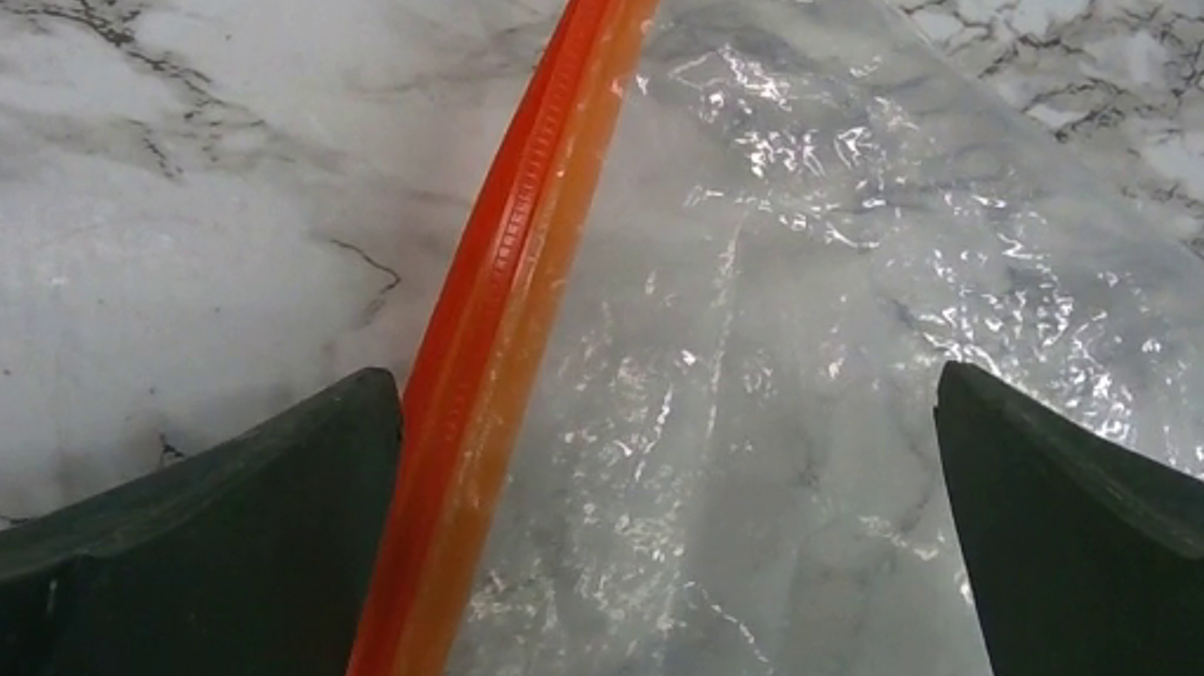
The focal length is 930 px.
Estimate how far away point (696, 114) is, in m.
0.206
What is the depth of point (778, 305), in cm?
21.3
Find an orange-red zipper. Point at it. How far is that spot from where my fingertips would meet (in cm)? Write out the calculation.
Where the fingertips would meet: at (665, 391), depth ≈ 14.9 cm
Orange-red zipper: at (495, 309), depth ≈ 15.0 cm
Ahead = object depth - fingertip depth = 15.0 - 14.9 = 0.1 cm
Right of the fingertips ≈ -2.8 cm
Down from the fingertips ≈ -1.3 cm
Distance = sqrt(ahead^2 + right^2 + down^2) = sqrt(0.1^2 + (-2.8)^2 + (-1.3)^2) = 3.1 cm
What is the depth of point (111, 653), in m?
0.078
